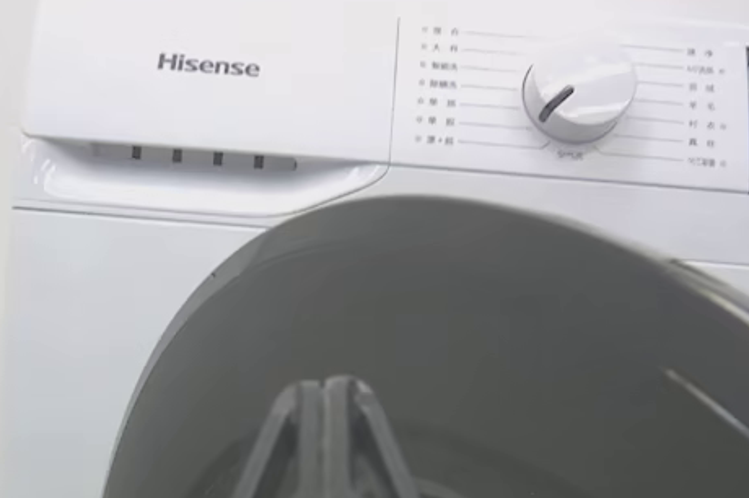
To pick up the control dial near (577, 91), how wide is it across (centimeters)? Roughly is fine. Around 6 centimeters, I'd say.
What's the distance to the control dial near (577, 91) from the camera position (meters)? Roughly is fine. 0.41 meters, roughly.
